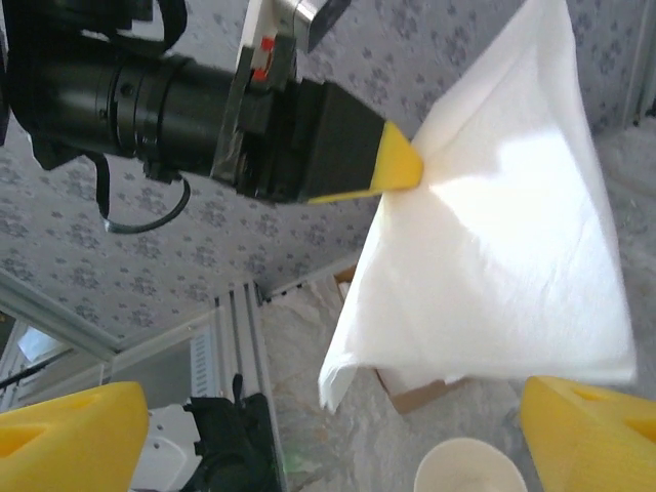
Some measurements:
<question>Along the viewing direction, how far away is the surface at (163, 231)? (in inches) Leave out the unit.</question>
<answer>23.5</answer>
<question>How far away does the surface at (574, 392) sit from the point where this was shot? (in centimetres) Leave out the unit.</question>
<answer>8.1</answer>
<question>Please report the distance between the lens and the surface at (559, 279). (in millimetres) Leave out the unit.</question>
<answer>160</answer>
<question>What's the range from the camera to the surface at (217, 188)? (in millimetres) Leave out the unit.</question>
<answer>570</answer>
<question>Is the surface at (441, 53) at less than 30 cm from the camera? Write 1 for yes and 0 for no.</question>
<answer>0</answer>
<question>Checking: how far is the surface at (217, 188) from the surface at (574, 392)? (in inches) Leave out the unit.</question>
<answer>21.4</answer>
